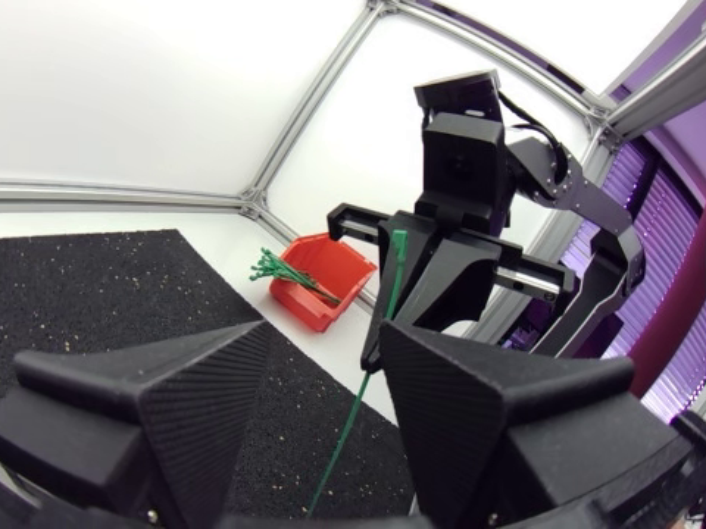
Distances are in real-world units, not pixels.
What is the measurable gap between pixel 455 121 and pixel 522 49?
81.9 cm

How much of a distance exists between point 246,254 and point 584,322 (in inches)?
25.40

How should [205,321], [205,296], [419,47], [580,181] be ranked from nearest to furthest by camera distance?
[580,181] < [205,321] < [205,296] < [419,47]

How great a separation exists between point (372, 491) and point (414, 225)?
33.4cm

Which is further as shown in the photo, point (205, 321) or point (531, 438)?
point (205, 321)

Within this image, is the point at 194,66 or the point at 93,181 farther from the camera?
the point at 194,66

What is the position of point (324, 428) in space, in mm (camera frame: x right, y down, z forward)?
(-33, 213, 394)

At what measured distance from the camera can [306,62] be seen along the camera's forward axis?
0.75 metres

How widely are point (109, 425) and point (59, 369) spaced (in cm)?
1.1

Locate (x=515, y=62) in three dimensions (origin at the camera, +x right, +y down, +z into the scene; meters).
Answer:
(0.433, -0.504, 0.667)

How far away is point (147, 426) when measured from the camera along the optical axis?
33 millimetres

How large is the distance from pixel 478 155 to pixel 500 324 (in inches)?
27.58

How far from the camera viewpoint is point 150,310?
1.210 ft

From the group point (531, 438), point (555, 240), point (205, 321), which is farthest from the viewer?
point (555, 240)

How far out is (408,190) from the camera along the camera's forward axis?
830mm

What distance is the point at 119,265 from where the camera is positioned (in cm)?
39.0

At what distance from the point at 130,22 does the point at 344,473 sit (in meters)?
0.70

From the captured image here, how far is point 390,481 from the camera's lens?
1.210 ft

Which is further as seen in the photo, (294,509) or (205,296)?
(205,296)

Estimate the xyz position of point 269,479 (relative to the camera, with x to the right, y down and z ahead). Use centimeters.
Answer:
(-7.8, 22.1, 28.0)

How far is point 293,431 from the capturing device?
0.36 meters

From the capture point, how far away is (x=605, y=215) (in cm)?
29.2

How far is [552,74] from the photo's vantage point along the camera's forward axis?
66.2cm
